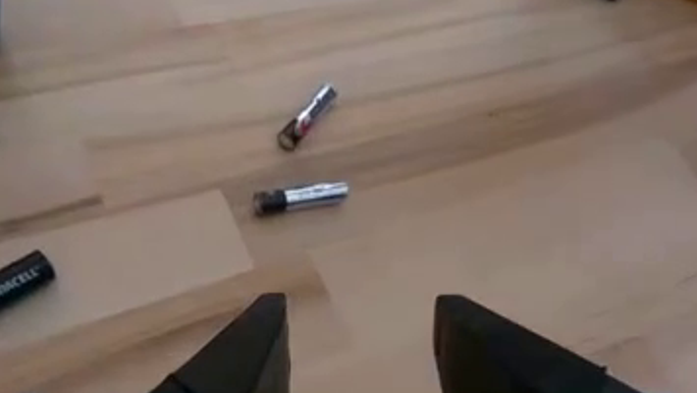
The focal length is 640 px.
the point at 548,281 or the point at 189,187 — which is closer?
the point at 189,187

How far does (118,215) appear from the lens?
0.868ft

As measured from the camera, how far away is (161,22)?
0.325 m

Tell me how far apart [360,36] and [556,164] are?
0.423ft

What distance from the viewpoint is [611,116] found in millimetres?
387

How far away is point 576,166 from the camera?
35.9 centimetres

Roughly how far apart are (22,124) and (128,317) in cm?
10.2

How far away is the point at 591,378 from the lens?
2.94 inches

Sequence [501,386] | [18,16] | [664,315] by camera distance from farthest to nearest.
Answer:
[664,315] > [18,16] > [501,386]

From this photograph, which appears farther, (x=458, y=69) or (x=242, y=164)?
(x=458, y=69)

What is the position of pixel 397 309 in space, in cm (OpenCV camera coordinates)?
(2.1, 5.0, 28.2)

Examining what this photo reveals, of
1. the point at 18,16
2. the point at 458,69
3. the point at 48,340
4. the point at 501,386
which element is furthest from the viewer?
the point at 458,69

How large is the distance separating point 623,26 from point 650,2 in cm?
4.3

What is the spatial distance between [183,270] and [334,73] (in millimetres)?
139

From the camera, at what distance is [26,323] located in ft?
0.760

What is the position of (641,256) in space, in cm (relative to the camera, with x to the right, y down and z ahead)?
(15.1, 3.1, 33.9)

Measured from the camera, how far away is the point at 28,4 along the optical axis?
30.6 centimetres

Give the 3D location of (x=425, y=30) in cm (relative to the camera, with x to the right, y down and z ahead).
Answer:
(4.4, -9.7, 37.9)

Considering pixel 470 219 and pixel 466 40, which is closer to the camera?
pixel 470 219

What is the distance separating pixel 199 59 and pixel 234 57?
0.061 ft

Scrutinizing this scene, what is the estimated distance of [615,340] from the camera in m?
0.307

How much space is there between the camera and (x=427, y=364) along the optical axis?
0.273m

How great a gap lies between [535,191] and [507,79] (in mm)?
76
